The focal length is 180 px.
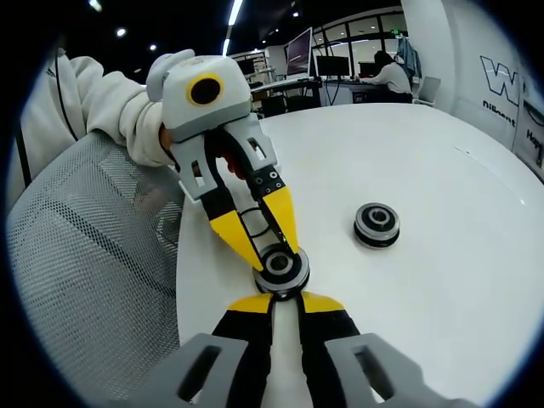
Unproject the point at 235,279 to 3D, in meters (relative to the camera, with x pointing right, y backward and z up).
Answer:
(-0.038, -0.139, -0.059)

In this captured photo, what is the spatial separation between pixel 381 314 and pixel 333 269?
54 millimetres

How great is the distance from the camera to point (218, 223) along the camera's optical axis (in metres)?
0.115

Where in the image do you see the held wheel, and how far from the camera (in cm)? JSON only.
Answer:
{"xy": [282, 266], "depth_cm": 12.0}

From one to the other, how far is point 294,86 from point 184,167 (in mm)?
704

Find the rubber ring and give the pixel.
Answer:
[283, 286]

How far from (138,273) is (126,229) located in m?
0.054

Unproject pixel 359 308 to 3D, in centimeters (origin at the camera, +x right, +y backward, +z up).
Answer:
(5.6, -10.3, -7.0)

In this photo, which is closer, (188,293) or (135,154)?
(188,293)

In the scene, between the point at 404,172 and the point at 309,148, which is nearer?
the point at 404,172

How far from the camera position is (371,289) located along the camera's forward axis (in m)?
0.111

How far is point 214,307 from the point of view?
121mm

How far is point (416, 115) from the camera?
1.513ft

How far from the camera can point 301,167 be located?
0.256 meters

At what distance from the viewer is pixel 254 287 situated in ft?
0.431

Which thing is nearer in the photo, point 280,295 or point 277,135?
point 280,295

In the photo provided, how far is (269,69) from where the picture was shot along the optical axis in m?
3.128

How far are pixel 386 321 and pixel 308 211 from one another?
12.9cm

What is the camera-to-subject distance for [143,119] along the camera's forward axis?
0.527 ft
